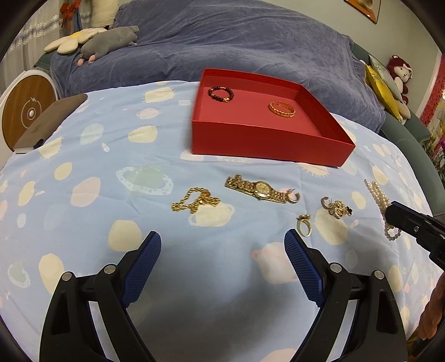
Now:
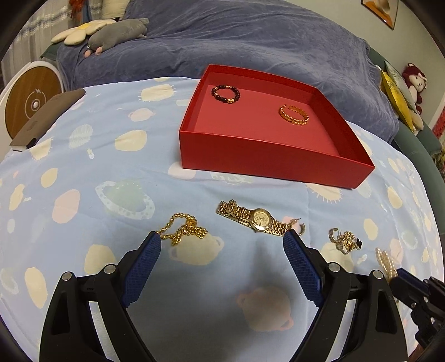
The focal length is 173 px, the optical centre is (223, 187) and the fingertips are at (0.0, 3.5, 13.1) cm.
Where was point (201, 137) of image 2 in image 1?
[209, 125]
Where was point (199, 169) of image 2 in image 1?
[207, 154]
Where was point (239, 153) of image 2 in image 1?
[240, 137]
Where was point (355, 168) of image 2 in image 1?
[338, 147]
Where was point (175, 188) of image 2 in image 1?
[189, 168]
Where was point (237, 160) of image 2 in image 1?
[239, 143]
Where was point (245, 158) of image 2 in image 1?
[245, 142]
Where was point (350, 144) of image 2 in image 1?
[334, 130]
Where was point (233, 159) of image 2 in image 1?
[236, 142]
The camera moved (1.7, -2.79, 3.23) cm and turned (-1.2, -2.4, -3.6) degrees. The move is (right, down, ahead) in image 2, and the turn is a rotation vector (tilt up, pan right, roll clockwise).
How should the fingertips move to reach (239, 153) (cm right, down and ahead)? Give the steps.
Same point in image 1: (240, 137)
Lens distortion: small
With the camera's turn undone = (240, 137) rotated by (1.2, 2.4, 3.6) degrees = (251, 134)
Shift in y = 134 - 153 = -19 px
Pixels from centre = 134 - 187 = -53 px
Depth = (focal length · move down - pixels from centre · move ahead) / shift = (173 · (-2.79) - (-53) · 3.23) / (-19) = (-482.67 - (-171.19)) / (-19) = -311.48 / (-19) = 16.4 cm
Right of the camera = (x - centre x) · depth / focal length = (239 - 223) · 16.4 / 173 = 1.5 cm
Down from the camera = (y - centre y) · depth / focal length = (153 - 187) · 16.4 / 173 = -3.2 cm
Offset = (right, down, depth) - fingertips = (1.5, -3.2, 16.4) - (0.0, 3.5, 13.1) = (1.5, -6.7, 3.3) cm
Is that point where the fingertips would close? no
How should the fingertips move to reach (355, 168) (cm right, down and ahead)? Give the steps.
Same point in image 1: (338, 147)
Lens distortion: too large to triangulate
Depth by eye ≈ 16.2 cm
Right of the camera ≈ 15.9 cm
Down from the camera ≈ -2.3 cm
Offset = (right, down, depth) - fingertips = (15.9, -2.3, 16.2) - (0.0, 3.5, 13.1) = (15.9, -5.8, 3.1) cm
Is that point where the fingertips would close? no
